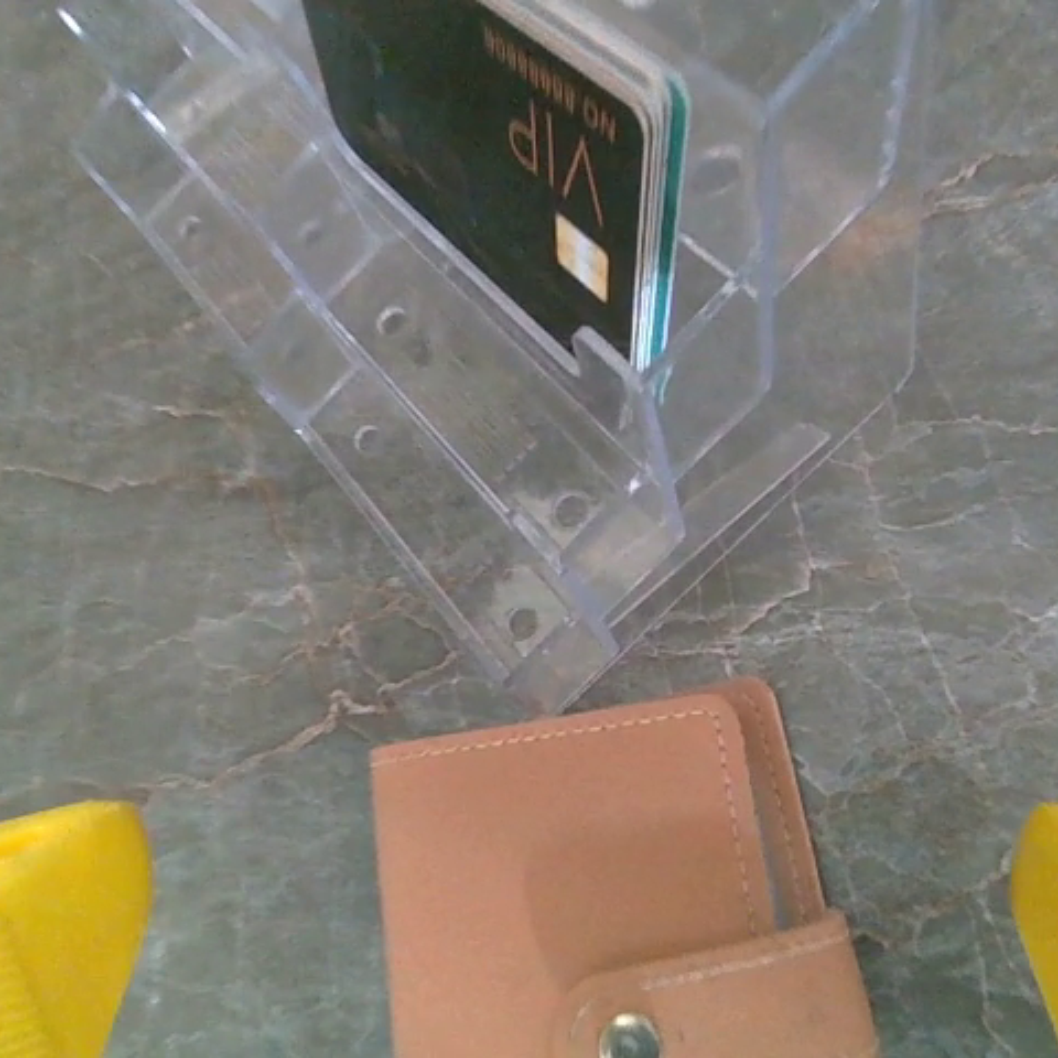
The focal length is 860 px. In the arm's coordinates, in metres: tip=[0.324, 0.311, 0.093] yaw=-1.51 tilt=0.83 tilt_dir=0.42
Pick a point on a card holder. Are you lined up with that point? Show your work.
Card holder: pixel (607, 893)
Where the gripper would land if it went straight down: (701, 830)
Offset right in the picture ≈ -0.017 m
Offset up in the picture ≈ -0.010 m
Picture right, in the arm's axes = (cos(yaw), sin(yaw)) = (cos(-1.51), sin(-1.51)) = (0.061, -0.998)
Picture up, in the arm's axes = (-sin(yaw), cos(yaw)) = (0.998, 0.061)
Move = offset right · picture right + offset up · picture up = -0.017 · (0.061, -0.998) + (-0.010) · (0.998, 0.061) = (-0.011, 0.016) m
New position = tip + move = (0.324, 0.311) + (-0.011, 0.016) = (0.313, 0.327) m
Distance to move = √((-0.011)² + 0.016²) = 0.019 m
Lined up (within 0.02 m)? 0.019 < 0.02, so yes
